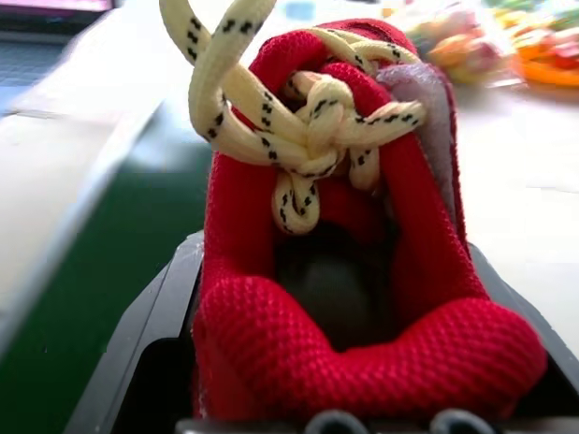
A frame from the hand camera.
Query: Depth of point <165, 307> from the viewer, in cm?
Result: 6.6 cm
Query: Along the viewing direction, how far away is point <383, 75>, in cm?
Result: 7.1 cm
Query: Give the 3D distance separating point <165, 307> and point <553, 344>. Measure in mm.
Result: 67 mm
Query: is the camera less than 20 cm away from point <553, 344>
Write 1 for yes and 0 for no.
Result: 1
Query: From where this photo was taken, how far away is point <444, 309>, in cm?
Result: 5.9 cm
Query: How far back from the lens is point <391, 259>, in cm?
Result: 7.2 cm
